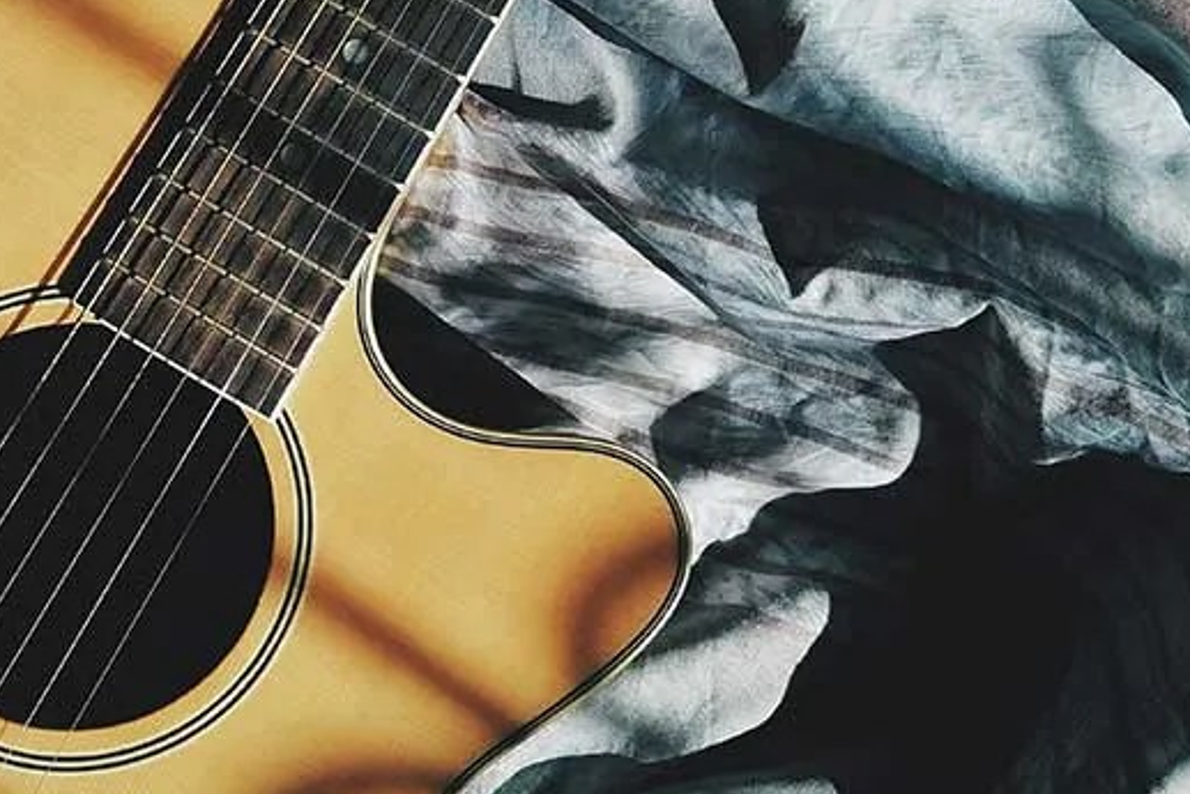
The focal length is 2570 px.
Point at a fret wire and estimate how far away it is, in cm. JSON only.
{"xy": [245, 228], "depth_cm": 61.5}
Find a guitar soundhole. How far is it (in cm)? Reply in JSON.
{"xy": [74, 528], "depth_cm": 67.2}
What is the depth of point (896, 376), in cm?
71.0
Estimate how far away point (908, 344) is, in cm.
70.3
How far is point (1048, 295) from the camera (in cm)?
67.3
